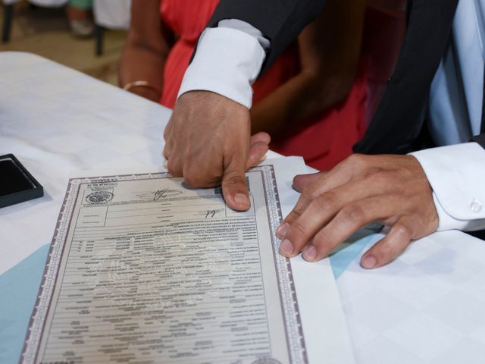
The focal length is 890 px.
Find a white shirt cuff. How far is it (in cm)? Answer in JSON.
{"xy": [225, 64], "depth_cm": 90.5}
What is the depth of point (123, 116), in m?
0.986
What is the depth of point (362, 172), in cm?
77.9
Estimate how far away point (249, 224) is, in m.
0.772
